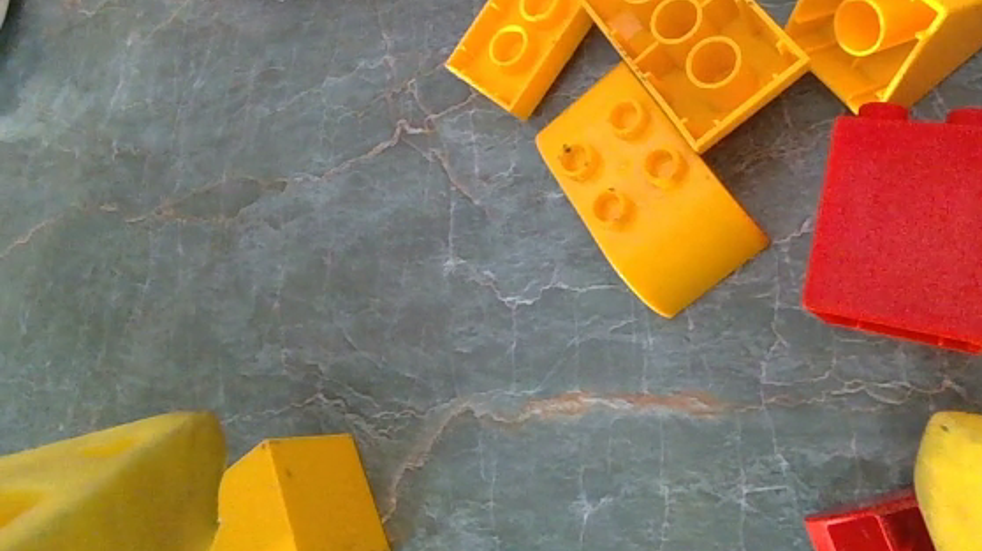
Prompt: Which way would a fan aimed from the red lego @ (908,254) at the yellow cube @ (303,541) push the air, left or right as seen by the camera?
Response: Left

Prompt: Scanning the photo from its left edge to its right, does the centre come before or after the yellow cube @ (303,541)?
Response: After

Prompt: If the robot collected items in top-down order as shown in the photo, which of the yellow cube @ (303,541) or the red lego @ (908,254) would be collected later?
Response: The yellow cube

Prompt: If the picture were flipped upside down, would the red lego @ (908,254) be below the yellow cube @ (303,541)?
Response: Yes

